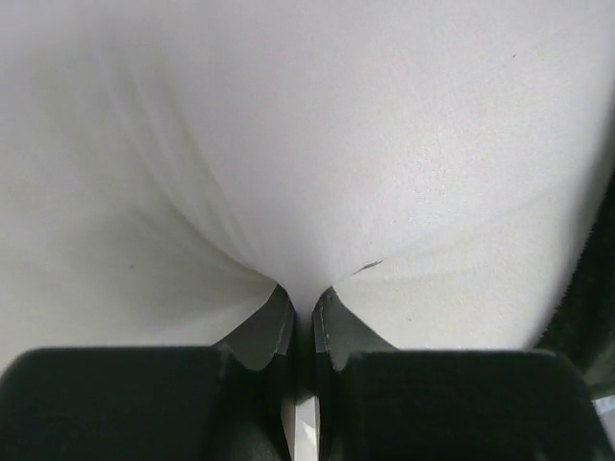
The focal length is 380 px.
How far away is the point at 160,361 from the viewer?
0.034m

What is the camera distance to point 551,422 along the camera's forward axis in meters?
0.030

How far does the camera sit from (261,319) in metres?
0.097

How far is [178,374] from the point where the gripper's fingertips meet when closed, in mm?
117

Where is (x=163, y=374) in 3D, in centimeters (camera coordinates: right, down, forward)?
(-1.3, 1.2, 3.3)

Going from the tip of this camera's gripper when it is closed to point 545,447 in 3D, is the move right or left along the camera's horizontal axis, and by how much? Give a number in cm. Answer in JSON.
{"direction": "right", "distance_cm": 2.0}

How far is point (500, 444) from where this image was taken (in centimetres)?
2.9

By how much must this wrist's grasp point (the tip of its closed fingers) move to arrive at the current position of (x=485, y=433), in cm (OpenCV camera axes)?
(1.6, -0.2, -12.0)

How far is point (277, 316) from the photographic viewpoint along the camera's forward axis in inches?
3.85

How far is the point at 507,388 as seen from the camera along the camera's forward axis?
0.104 feet

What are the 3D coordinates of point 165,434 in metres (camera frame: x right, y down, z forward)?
(-0.011, 0.016, 0.030)

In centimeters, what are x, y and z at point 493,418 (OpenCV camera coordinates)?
(1.5, 1.5, 3.0)

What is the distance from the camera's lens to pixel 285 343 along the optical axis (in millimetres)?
82

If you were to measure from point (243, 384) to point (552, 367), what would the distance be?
0.032 m

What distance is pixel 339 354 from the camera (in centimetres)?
7.2

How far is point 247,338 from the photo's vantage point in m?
0.083
